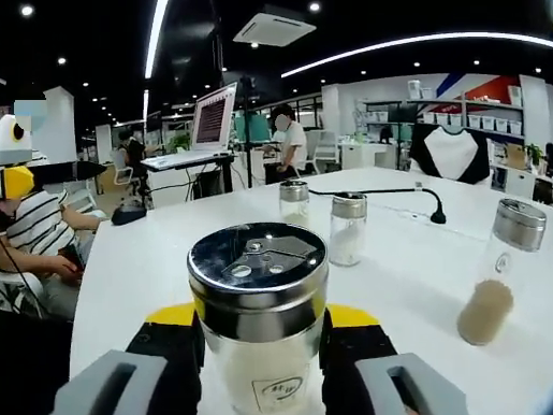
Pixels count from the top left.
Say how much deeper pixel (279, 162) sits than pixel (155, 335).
Approx. 2.366 m.
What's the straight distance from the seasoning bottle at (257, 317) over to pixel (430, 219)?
Approx. 0.462 m.
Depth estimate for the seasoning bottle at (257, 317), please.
Approx. 0.065 m.
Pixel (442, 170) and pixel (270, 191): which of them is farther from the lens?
Pixel (442, 170).
